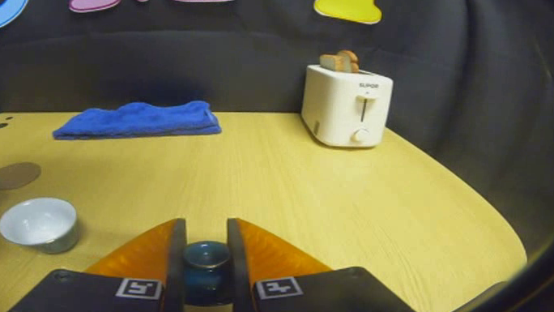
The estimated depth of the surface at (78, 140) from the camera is 40.4 cm.
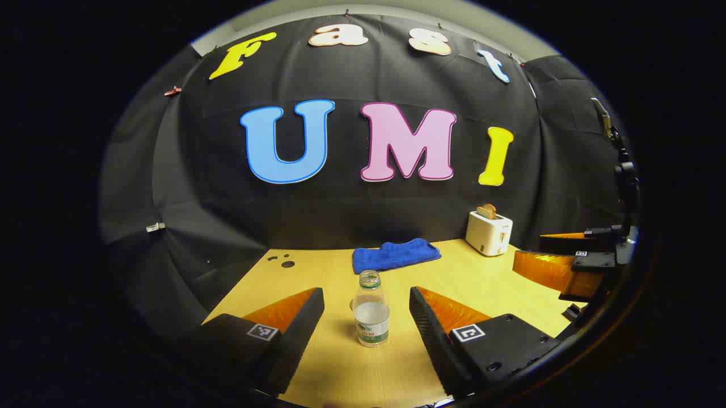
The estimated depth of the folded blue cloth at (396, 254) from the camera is 60.4 cm.
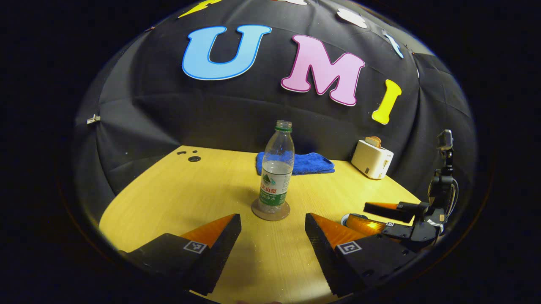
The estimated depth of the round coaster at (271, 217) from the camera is 28.4 cm.
